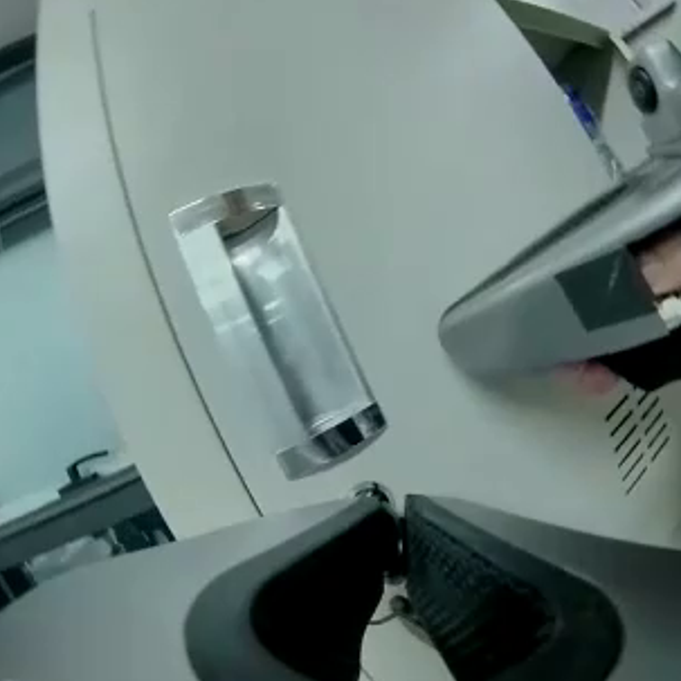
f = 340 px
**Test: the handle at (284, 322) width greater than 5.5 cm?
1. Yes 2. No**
2

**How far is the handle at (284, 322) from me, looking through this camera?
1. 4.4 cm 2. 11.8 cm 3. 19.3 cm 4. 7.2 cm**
2

